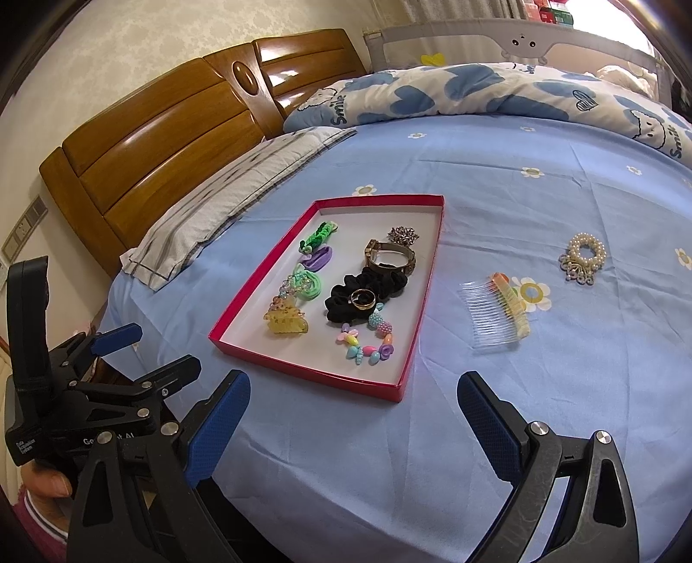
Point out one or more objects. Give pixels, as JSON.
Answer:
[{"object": "gold ring", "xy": [362, 299]}, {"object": "pearl hair tie", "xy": [581, 256]}, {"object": "clear hair comb", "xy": [497, 318]}, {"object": "red shallow box", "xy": [417, 312]}]

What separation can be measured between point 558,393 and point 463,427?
82 mm

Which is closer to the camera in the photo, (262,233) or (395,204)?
(395,204)

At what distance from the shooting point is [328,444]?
0.18 m

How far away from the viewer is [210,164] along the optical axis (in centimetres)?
79.6

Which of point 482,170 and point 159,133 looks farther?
point 159,133

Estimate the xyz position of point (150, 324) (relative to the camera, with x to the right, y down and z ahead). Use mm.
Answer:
(-353, 46, 369)

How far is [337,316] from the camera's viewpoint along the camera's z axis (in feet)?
0.84

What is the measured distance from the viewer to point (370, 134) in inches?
27.94

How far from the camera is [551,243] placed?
254 millimetres

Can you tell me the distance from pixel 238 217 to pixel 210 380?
41.6 centimetres

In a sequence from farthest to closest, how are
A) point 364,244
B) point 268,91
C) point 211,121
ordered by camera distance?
1. point 268,91
2. point 211,121
3. point 364,244

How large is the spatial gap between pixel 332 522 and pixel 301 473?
1.82 inches

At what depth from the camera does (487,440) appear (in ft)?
0.25

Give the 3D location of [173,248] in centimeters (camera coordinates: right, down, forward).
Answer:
(-38.6, -10.6, 47.6)

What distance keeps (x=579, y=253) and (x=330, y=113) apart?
907mm

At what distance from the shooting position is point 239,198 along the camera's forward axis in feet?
1.84

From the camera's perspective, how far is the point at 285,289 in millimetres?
318
